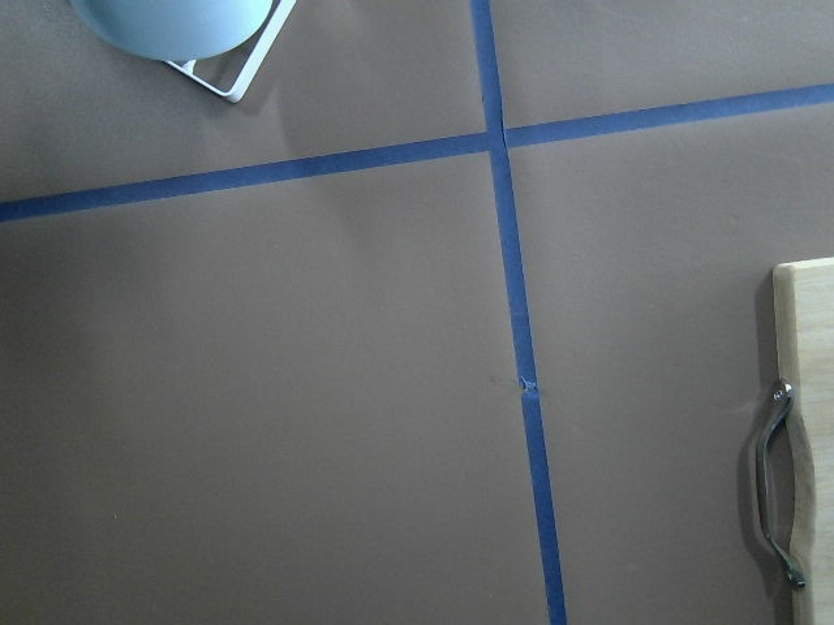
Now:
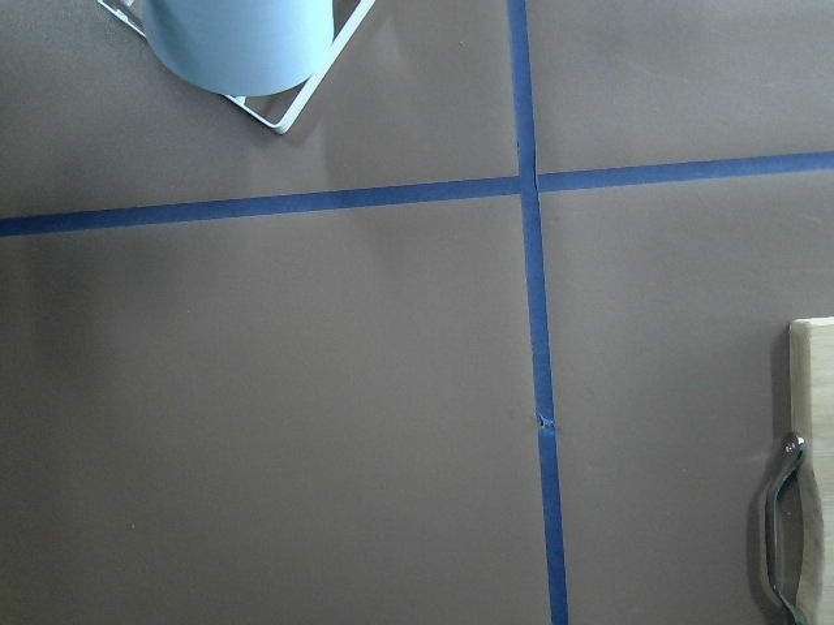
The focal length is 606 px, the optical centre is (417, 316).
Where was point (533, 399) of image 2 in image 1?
[514, 362]
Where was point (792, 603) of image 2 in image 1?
[786, 550]
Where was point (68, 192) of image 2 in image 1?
[17, 178]
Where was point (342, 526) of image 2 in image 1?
[328, 503]
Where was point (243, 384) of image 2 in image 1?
[215, 366]
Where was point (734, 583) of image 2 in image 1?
[727, 534]
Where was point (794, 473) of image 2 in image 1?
[783, 420]
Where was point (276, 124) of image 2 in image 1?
[228, 92]
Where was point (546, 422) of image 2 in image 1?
[529, 385]
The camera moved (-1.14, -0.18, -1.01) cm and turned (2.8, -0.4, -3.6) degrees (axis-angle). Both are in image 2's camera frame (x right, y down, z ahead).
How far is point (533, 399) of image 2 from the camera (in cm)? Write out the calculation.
Same point in image 1: (514, 362)
Lens distortion: small
Without the rotation = (514, 362) rotated by (-2.8, 0.4, 3.6) degrees = (515, 398)
Parallax in x = 515 - 533 = -18 px
Pixels from centre = 515 - 417 = 98 px
Depth = (focal length × move right - pixels from centre × move ahead) / parallax = (606 × (-1.14) - 98 × (-1.01)) / (-18) = (-690.84 - (-98.98)) / (-18) = -591.86 / (-18) = 32.9 cm
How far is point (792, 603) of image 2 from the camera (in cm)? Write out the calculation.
Same point in image 1: (786, 550)
Lens distortion: small
Without the rotation = (786, 550) rotated by (-2.8, 0.4, 3.6) degrees = (783, 609)
Parallax in x = 783 - 792 = -9 px, too small to triangulate
Depth by eye ≈ 33.8 cm
